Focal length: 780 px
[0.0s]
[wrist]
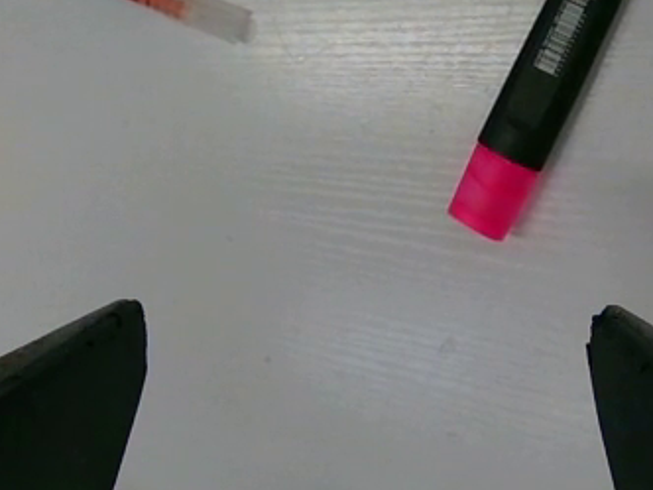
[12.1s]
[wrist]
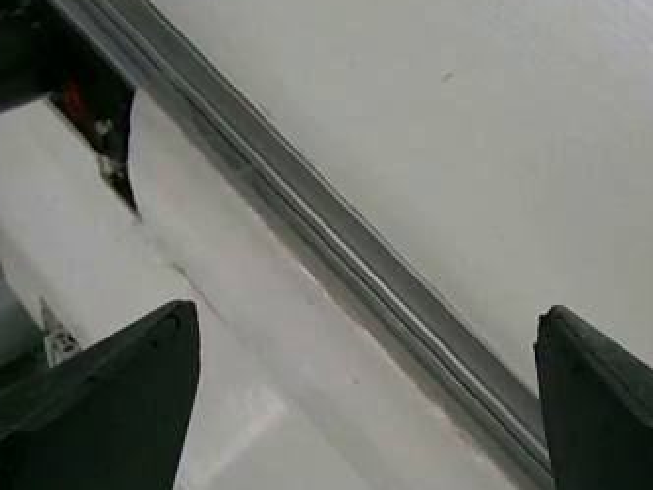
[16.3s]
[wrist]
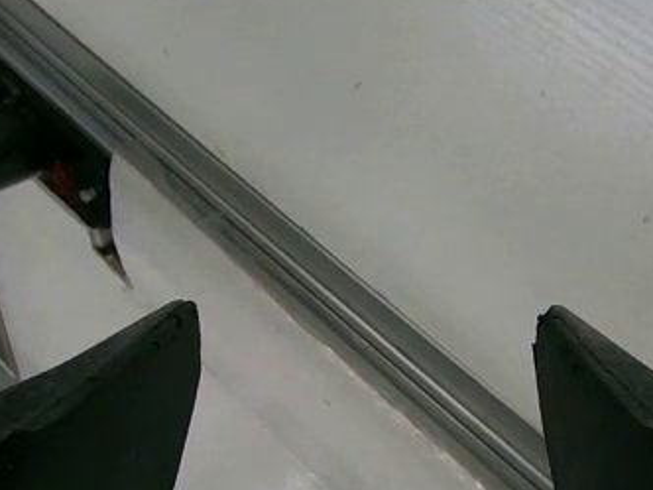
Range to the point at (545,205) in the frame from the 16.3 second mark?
About 304 mm
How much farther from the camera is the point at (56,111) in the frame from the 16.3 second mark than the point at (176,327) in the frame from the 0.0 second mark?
189 mm
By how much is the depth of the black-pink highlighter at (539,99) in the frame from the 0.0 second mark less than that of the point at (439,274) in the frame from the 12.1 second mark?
100 mm
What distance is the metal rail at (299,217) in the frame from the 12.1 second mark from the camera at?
About 451 mm
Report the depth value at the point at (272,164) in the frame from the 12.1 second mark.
About 450 mm
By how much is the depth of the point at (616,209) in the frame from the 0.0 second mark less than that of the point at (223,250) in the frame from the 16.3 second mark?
228 mm
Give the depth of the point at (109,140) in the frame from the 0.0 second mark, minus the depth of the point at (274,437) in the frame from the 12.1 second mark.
-220 mm
